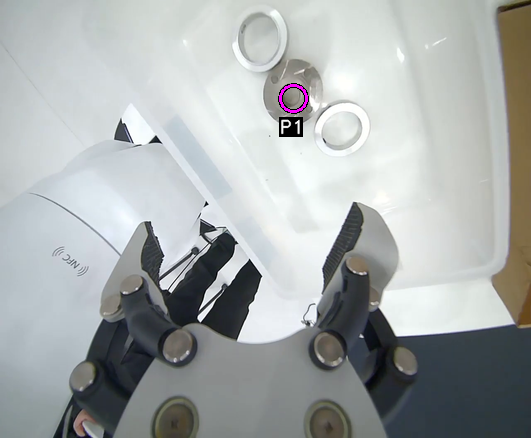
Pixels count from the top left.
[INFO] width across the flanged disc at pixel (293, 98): 2.1 inches
